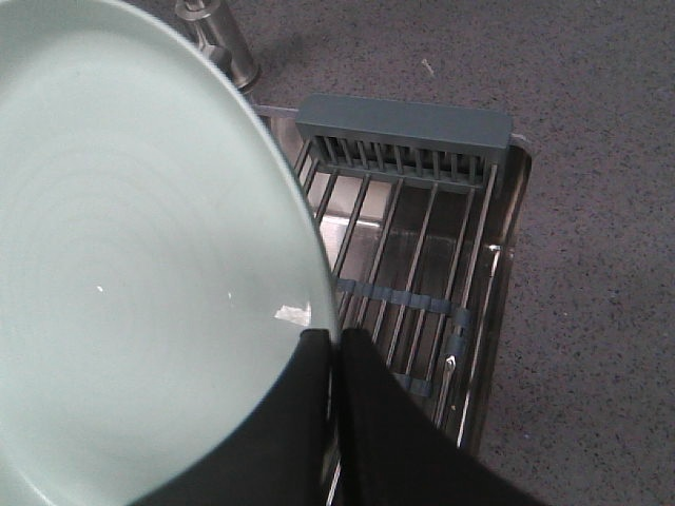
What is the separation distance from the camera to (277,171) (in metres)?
0.144

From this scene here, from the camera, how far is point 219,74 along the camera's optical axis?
138 mm

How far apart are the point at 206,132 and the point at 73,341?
90mm

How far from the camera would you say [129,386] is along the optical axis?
0.175 m

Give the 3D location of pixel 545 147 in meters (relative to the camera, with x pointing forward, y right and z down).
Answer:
(0.420, 0.168, -0.072)

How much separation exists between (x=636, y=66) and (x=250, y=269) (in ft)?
1.375

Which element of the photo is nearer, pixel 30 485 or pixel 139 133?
pixel 139 133

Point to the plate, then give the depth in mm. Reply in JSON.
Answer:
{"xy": [138, 265], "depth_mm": 171}

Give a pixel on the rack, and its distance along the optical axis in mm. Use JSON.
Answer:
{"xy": [417, 254], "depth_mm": 439}

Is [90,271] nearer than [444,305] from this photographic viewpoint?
Yes

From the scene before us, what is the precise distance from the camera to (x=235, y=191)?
0.507 feet

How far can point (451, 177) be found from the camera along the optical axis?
1.537 ft

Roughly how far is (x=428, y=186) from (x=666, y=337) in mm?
223

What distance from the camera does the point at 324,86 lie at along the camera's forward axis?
1.657 ft

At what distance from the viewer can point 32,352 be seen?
0.188 meters

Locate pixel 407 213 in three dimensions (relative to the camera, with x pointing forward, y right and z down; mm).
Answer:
(472, 64, -21)

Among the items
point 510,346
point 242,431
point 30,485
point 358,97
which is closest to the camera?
point 242,431

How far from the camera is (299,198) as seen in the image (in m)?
0.135

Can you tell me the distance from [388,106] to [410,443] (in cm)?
41.9
